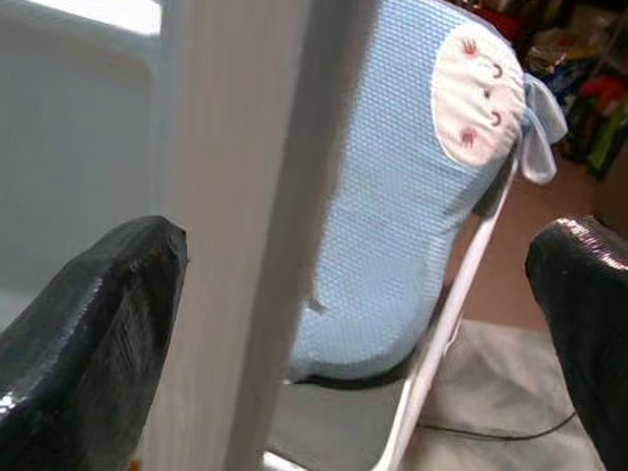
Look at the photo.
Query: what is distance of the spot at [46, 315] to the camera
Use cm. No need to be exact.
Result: Maybe 7 centimeters.
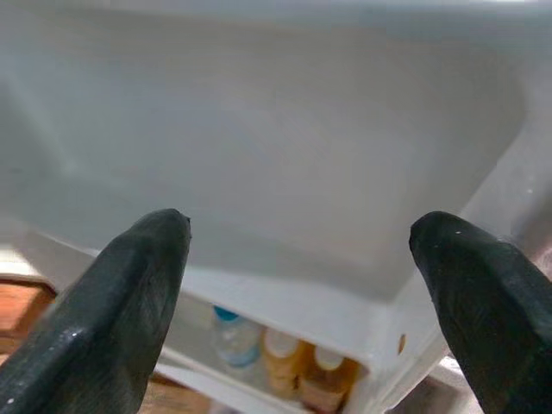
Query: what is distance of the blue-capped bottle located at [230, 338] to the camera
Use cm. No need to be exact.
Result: Maybe 41 centimeters.
